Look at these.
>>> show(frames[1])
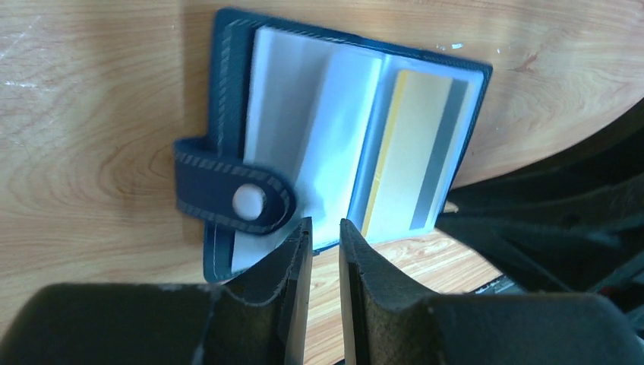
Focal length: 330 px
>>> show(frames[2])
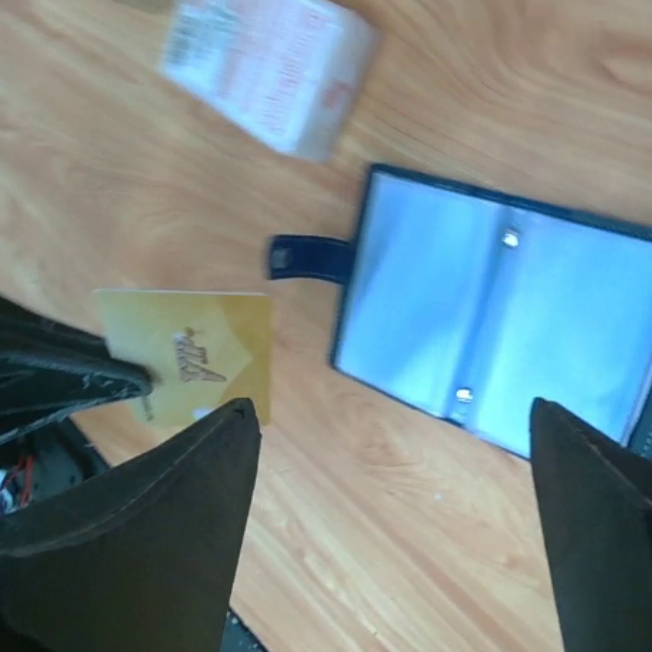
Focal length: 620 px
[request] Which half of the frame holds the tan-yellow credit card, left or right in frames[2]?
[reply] left
